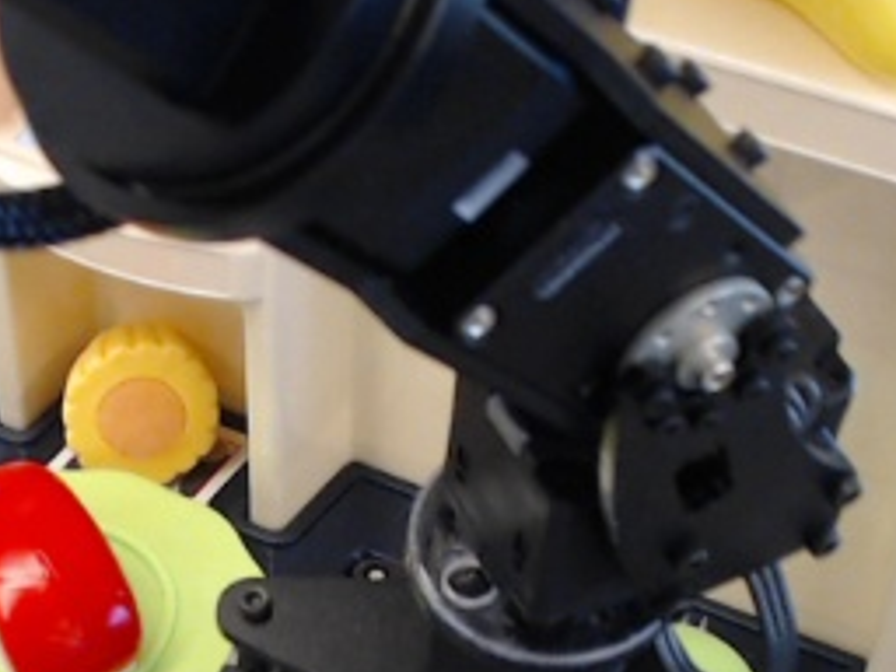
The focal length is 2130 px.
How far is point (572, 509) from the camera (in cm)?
26.7
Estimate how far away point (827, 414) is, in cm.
28.1
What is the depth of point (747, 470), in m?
0.263
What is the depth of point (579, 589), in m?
0.285
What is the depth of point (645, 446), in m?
0.245
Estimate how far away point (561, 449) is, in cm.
26.8
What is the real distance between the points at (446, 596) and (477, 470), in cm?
2.0
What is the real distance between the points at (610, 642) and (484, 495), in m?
0.027
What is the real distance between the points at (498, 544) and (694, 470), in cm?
3.0
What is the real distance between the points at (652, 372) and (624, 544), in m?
0.034
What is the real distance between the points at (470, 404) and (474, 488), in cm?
1.5
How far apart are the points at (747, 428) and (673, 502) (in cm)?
1.3
